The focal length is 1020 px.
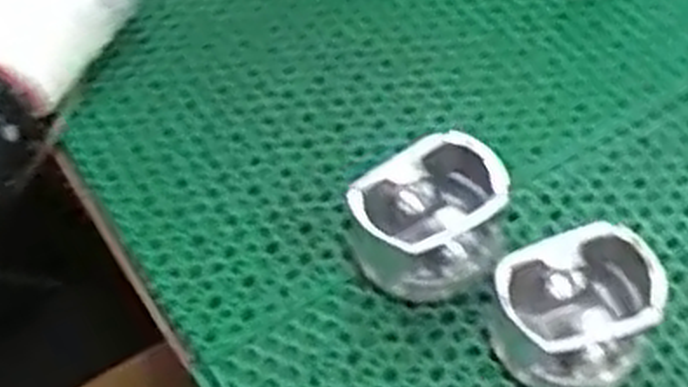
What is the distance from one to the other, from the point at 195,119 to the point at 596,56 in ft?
0.808

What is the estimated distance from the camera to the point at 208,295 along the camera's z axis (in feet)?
1.774

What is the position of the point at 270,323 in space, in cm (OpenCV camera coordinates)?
(-3.7, 6.7, 52.6)

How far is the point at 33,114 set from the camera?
2.034 ft

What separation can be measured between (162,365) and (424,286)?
213 mm

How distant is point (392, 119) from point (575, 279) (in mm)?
167

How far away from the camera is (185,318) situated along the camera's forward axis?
1.753 feet

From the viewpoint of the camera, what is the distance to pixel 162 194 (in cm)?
59.0

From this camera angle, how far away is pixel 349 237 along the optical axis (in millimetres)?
548

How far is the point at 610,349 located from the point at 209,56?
1.058 ft

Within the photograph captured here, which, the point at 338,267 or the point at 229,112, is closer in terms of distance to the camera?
the point at 338,267

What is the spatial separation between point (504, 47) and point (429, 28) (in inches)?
1.99

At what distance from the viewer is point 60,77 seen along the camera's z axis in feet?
2.083

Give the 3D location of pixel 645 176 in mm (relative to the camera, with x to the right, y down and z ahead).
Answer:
(166, -9, 551)

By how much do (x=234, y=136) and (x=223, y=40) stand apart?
0.081 m

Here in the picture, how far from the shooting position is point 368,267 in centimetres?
53.3

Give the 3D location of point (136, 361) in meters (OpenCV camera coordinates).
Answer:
(-0.129, 0.105, 0.648)

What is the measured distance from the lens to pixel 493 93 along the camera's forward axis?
61.0 centimetres

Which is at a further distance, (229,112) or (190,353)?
(229,112)

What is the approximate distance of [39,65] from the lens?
2.060 ft
